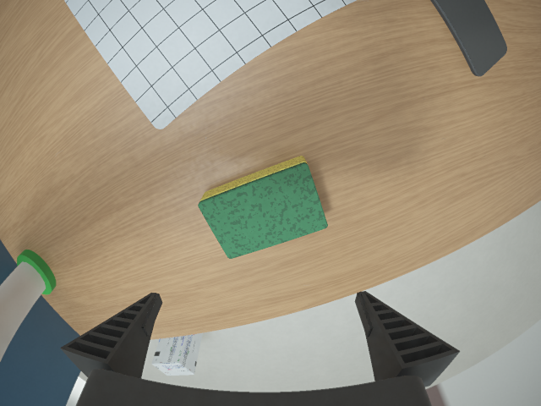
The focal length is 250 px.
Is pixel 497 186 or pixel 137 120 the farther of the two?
pixel 497 186

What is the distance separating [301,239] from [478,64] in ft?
0.924

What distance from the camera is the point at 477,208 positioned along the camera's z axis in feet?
0.865

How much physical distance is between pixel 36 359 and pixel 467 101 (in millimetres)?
773

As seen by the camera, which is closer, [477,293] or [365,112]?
[365,112]

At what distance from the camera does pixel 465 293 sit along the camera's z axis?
1.651 metres

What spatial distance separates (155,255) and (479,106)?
42.4cm

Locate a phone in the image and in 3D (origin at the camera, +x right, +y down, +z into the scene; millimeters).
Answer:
[473, 32], at (212, -178, 162)

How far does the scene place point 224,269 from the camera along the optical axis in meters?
0.296

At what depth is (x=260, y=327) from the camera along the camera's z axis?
5.572 ft

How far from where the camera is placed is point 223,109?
0.216m

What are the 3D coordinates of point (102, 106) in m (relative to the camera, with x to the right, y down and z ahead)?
(-0.171, -0.098, 0.207)

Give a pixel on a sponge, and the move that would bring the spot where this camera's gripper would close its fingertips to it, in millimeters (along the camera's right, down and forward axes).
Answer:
(264, 208), offset (2, -47, 101)

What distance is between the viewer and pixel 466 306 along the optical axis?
68.72 inches

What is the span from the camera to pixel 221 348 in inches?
72.30

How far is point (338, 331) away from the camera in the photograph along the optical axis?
174.8cm

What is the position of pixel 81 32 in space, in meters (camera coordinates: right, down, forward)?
(-0.195, -0.176, 0.169)

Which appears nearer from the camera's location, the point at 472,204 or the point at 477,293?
the point at 472,204

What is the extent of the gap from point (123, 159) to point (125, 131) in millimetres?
30
